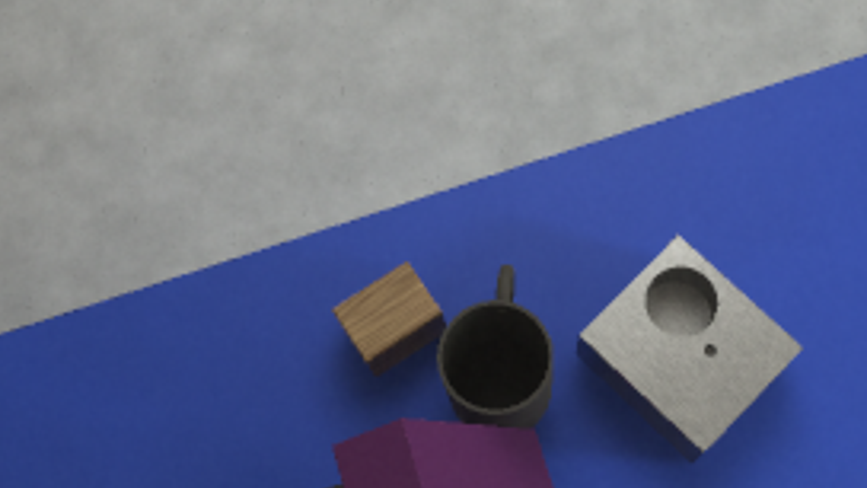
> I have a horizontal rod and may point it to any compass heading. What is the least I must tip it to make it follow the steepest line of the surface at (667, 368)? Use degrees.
Approximately 0 degrees
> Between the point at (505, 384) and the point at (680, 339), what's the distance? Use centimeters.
Approximately 13.6 centimeters
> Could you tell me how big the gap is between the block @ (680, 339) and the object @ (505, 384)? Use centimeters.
Approximately 2.3 centimeters
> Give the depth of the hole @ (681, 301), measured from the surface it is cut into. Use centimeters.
Approximately 3.8 centimeters
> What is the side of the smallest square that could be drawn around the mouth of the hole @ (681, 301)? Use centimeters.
Approximately 5.0 centimeters
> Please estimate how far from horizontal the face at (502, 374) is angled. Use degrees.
Approximately 0 degrees
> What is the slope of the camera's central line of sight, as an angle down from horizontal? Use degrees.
Approximately 72 degrees
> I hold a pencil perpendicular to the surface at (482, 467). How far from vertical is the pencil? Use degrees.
Approximately 68 degrees
